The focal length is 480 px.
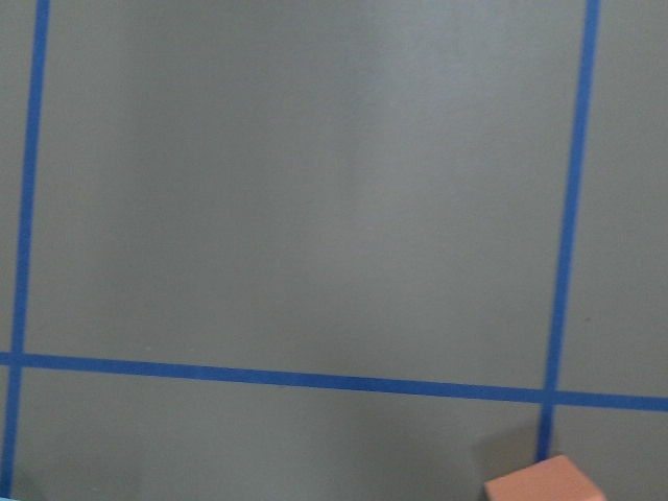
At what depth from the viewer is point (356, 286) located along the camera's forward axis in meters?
0.356

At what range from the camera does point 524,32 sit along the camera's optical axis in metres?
0.351

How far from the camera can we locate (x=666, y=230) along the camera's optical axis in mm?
351

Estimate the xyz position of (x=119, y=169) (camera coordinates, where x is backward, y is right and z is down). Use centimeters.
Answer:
(-35.9, -16.0, -5.9)

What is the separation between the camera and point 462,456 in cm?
35.6

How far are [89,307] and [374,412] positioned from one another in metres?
0.227

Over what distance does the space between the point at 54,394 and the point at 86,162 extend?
0.577ft

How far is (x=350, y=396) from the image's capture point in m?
0.357

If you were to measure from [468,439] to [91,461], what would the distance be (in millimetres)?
283

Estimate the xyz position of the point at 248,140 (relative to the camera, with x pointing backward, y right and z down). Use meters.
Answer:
(-0.356, -0.063, -0.080)

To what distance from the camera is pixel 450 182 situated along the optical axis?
354 millimetres

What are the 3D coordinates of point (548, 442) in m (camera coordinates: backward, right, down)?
(-0.354, 0.158, 0.142)

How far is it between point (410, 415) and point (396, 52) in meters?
0.268

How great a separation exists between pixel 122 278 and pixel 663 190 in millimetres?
404

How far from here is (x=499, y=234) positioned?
1.160ft

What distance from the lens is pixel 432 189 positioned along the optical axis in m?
0.354

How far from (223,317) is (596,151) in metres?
0.300

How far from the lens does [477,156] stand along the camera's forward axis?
1.158 ft
